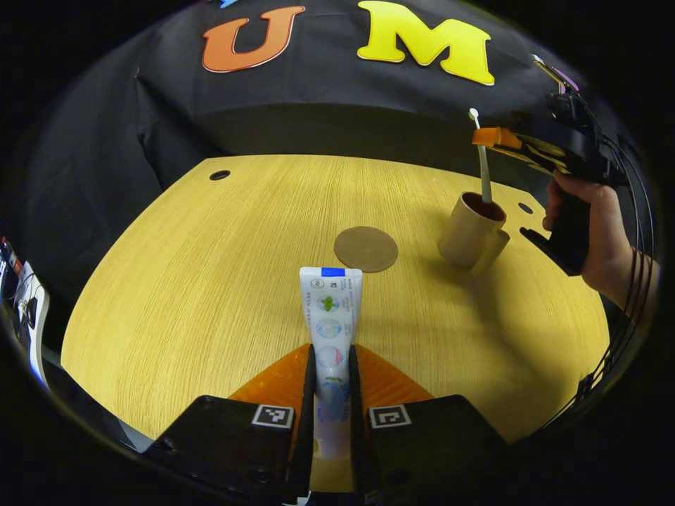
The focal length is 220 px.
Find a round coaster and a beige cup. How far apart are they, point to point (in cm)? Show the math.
Round coaster: at (364, 244), depth ≈ 29.7 cm
Beige cup: at (477, 220), depth ≈ 22.5 cm
Difference in the image plane ≈ 13.4 cm
Depth difference = 29.7 - 22.5 = 7.2 cm
Total distance = √(difference in the image plane² + depth difference²) = √(13.4² + 7.2²) = 15.2 cm
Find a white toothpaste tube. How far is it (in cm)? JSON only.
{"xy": [330, 285], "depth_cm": 14.5}
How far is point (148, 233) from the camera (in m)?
0.285
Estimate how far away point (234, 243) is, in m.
0.287
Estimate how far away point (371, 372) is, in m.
0.106
